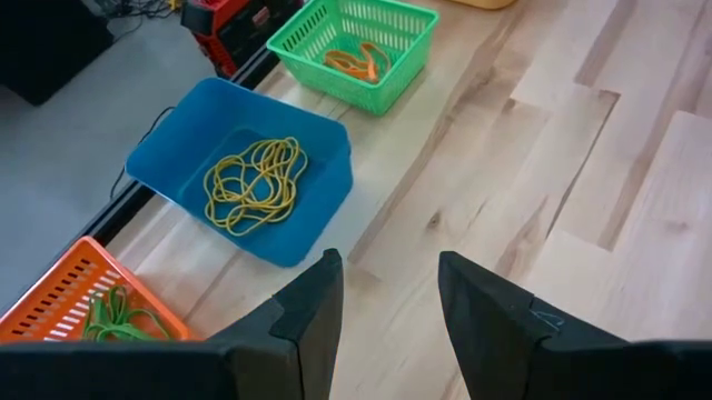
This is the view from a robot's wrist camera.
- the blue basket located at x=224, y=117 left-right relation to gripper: left
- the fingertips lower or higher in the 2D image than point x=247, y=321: higher
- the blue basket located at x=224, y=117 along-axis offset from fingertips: 30 cm
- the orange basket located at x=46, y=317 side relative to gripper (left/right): left
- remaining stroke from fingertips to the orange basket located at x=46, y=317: 16 cm
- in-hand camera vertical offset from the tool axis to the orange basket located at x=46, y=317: 14 cm down
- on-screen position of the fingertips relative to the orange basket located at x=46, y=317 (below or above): above
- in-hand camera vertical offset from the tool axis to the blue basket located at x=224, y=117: 1 cm up
